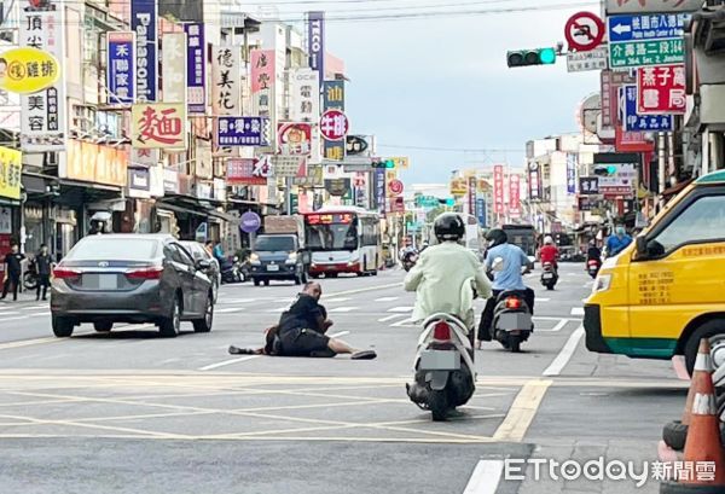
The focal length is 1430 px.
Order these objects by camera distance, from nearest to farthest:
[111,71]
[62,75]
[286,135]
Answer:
[62,75] → [111,71] → [286,135]

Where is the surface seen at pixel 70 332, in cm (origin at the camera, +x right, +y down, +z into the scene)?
(-467, 137, 2280)

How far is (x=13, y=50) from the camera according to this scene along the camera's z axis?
39.8 meters

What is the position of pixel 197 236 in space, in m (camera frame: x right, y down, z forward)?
(-8.20, -0.54, 70.88)

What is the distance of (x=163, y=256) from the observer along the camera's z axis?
22.5 meters

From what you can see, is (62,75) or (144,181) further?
(144,181)

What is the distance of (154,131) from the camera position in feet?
164

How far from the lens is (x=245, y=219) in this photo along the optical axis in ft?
231

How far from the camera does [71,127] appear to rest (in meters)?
51.2

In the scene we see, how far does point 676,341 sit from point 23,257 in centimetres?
3600

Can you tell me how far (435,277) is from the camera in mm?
11781

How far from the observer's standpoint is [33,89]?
1558 inches

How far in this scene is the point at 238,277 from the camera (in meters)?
65.8

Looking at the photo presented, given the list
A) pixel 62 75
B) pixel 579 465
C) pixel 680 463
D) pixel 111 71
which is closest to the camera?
pixel 680 463

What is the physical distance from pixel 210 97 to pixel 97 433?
5734 centimetres

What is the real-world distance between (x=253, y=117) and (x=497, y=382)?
152 ft

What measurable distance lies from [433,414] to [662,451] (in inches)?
131

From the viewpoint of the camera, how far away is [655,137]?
45750 millimetres

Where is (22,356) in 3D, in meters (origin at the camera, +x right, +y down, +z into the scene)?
(-4.48, 1.45, 18.80)

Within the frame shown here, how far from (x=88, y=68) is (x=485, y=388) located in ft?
137

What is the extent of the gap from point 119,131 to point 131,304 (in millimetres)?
36595

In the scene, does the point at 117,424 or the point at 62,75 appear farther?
the point at 62,75

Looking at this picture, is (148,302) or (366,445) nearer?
(366,445)
